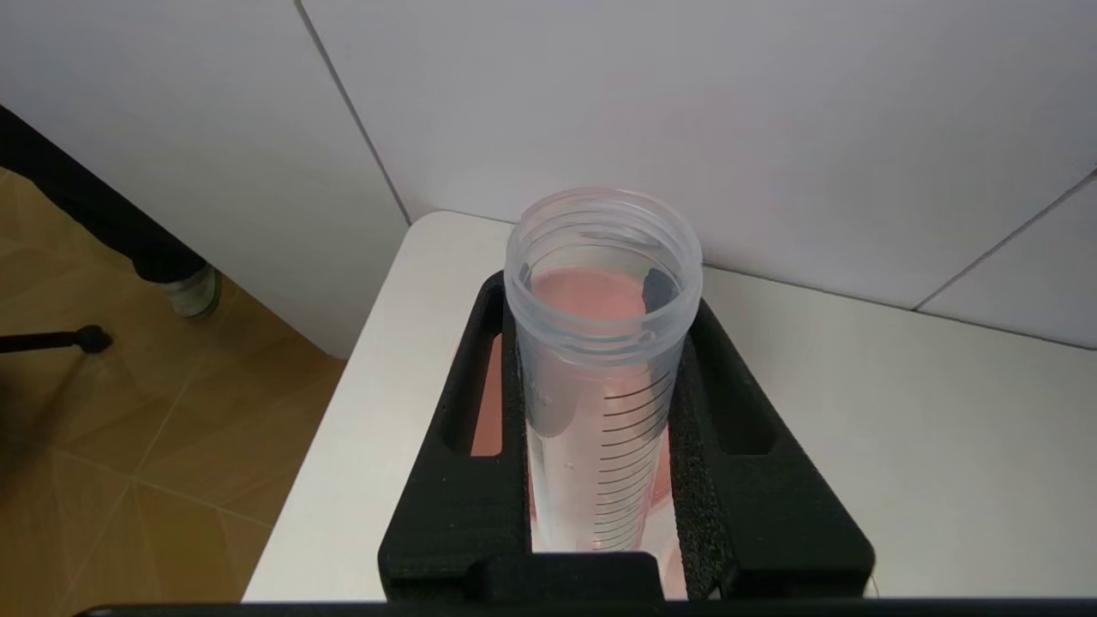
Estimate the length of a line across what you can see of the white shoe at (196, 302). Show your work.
Physical size ≈ 10.1 cm
Endpoints: (187, 278), (202, 317)
Size in the image = √((202 − 187)² + (317 − 278)²) = 42 px
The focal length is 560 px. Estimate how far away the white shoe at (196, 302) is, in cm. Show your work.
Distance = focal length × physical size ÷ size in the image = 560 × 10.1 ÷ 42 = 134.7 cm
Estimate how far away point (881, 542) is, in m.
0.337
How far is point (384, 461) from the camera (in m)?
0.381
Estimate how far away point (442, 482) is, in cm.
7.4
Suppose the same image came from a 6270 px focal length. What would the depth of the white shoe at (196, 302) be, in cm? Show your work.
Distance = focal length × physical size ÷ size in the image = 6270 × 10.1 ÷ 42 = 1507.8 cm
